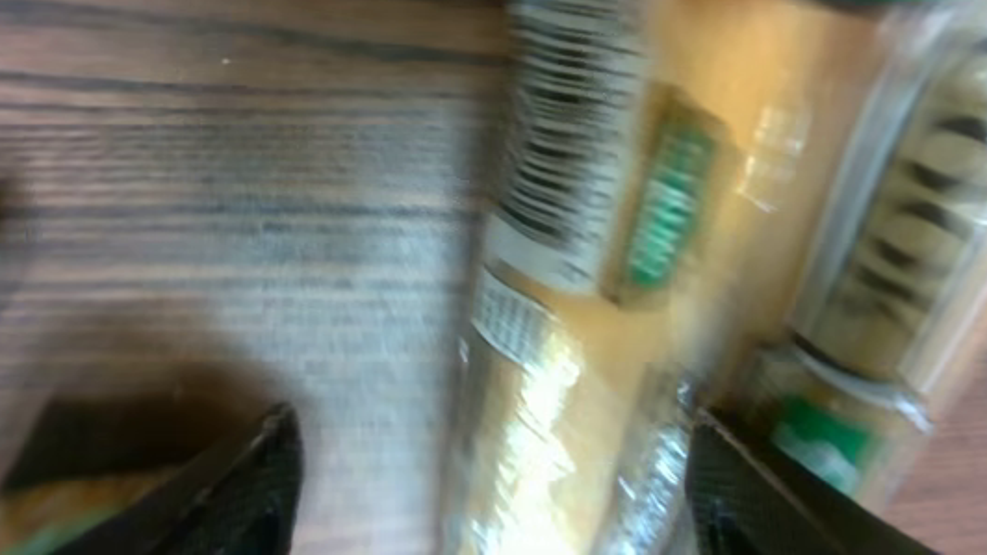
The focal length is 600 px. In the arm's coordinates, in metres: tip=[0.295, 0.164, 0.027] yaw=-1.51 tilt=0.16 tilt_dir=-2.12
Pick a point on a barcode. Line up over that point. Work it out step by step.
Barcode: at (579, 78)
Where the gripper would land: (473, 317)
Gap right in the picture ~ 0.014 m
Gap up in the picture ~ 0.053 m
Picture right, in the arm's axes = (cos(yaw), sin(yaw)) = (cos(-1.51), sin(-1.51)) = (0.061, -0.998)
Picture up, in the arm's axes = (-sin(yaw), cos(yaw)) = (0.998, 0.061)
Move = gap right * picture right + gap up * picture up = 0.014 * (0.061, -0.998) + 0.053 * (0.998, 0.061) = (0.054, -0.011) m
New position = tip + move = (0.295, 0.164) + (0.054, -0.011) = (0.349, 0.153) m
Distance to move = sqrt(0.054**2 + (-0.011)**2) = 0.055 m
Lined up to begin with (within 0.02 m)? 0.055 >= 0.02, so no
